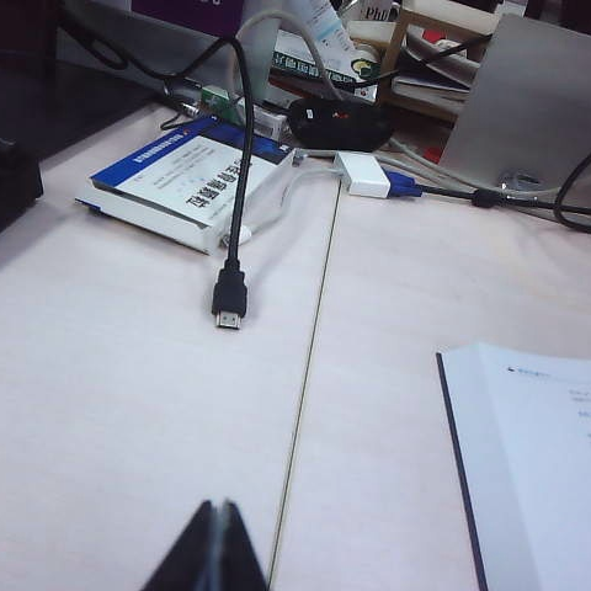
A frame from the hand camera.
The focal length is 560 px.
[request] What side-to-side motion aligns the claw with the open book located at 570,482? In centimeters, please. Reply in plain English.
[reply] Roughly 15.6 cm right for the open book located at 570,482.
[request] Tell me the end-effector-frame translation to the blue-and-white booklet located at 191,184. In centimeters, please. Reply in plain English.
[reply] Measured from the fingertips in the gripper frame, the blue-and-white booklet located at 191,184 lies 5.4 cm left, 4.8 cm down and 33.7 cm forward.
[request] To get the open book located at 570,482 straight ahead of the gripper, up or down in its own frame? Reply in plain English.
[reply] To aim directly at the open book located at 570,482, the end effector must shift, in its own frame, down.
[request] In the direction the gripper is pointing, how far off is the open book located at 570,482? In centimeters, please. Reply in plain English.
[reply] Approximately 13.7 cm.
